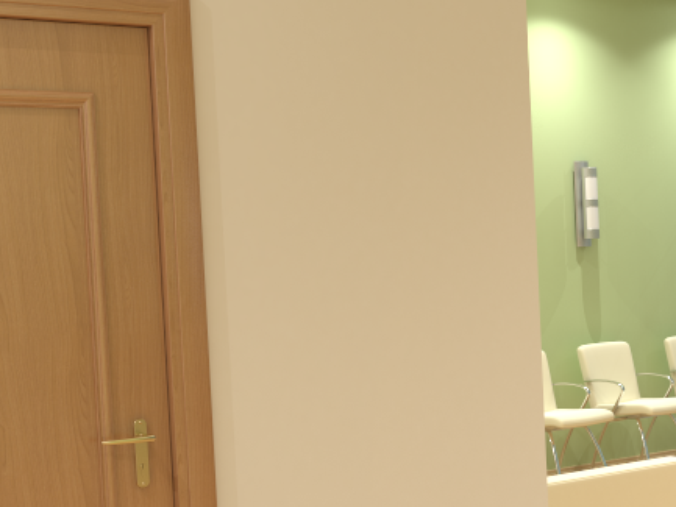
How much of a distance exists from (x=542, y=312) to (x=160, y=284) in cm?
627

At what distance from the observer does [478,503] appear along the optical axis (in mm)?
3663

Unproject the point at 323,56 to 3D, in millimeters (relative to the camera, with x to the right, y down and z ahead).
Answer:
(-33, -483, 3450)

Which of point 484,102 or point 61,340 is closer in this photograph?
point 61,340

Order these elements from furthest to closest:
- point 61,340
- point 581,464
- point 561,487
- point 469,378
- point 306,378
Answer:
point 581,464, point 561,487, point 469,378, point 306,378, point 61,340

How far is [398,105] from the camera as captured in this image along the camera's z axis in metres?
3.57

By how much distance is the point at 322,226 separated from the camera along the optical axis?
3.43 m

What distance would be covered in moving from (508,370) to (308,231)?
2.39ft

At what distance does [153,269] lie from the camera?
3.19 meters

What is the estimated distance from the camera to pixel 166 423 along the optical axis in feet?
10.5

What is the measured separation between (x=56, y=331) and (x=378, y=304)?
2.79 ft

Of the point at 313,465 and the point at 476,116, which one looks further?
the point at 476,116

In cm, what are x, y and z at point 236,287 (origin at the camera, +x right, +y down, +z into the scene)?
(-24, 8, 329)

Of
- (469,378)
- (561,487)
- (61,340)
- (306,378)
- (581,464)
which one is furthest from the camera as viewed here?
(581,464)

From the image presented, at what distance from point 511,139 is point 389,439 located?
0.89 m

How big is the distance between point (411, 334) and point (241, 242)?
545 mm

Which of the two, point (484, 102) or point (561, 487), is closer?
point (484, 102)

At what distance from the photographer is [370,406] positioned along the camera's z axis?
349 centimetres

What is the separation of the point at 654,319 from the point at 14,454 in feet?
24.3

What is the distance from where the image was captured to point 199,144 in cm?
325

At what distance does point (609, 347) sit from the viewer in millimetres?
9320

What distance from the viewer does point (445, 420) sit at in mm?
3614

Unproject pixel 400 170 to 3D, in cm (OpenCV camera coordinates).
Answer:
(16, -21, 356)
